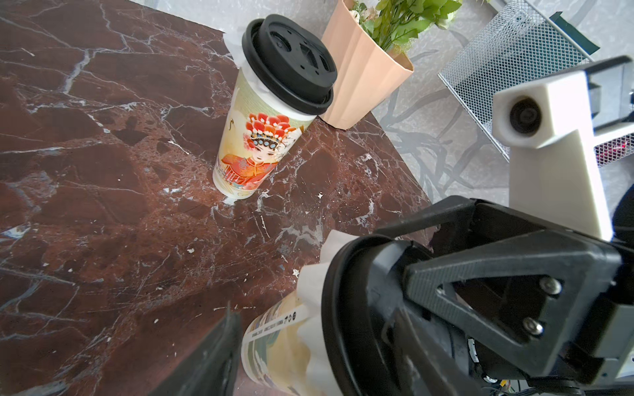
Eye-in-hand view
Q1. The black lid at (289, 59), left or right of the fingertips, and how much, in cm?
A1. 2.0 centimetres left

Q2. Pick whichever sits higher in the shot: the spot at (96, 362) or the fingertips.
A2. The fingertips

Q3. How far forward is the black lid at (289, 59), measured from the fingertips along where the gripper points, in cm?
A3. Approx. 13.2 centimetres

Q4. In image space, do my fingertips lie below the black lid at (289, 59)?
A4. Yes

